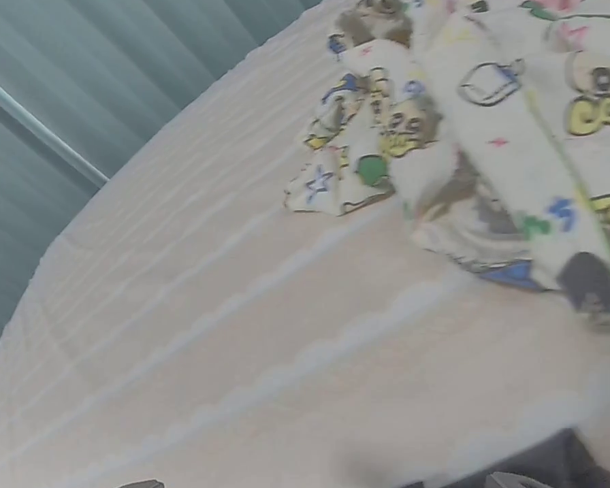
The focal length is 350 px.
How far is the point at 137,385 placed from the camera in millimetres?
259

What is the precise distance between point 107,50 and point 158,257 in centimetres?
121.1

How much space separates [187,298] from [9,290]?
2.11 metres

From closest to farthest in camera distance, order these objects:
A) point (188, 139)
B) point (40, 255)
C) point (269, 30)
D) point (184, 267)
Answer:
point (184, 267) → point (188, 139) → point (269, 30) → point (40, 255)

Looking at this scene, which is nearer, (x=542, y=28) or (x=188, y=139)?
(x=542, y=28)

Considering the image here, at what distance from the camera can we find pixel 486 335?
13.3cm

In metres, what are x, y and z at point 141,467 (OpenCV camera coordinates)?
(-0.115, 0.148, 0.197)

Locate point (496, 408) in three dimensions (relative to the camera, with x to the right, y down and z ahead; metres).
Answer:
(0.072, 0.059, 0.112)

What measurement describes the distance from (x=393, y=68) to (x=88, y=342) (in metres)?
0.43

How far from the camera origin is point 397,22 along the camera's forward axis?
20.3 cm

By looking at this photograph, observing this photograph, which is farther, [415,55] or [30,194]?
[30,194]

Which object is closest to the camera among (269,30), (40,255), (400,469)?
(400,469)

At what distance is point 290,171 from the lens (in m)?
0.32

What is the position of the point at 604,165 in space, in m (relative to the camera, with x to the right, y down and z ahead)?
(0.101, -0.031, 0.098)

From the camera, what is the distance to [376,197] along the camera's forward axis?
223 mm

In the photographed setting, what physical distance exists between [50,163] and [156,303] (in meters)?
1.46

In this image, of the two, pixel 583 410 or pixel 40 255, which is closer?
pixel 583 410

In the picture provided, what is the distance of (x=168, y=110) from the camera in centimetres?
134.0

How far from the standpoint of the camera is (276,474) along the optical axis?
14.3 centimetres

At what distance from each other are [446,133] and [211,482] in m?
0.21

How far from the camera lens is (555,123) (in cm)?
12.5

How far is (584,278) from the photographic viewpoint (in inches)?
3.49

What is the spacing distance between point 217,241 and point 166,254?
9.6 centimetres
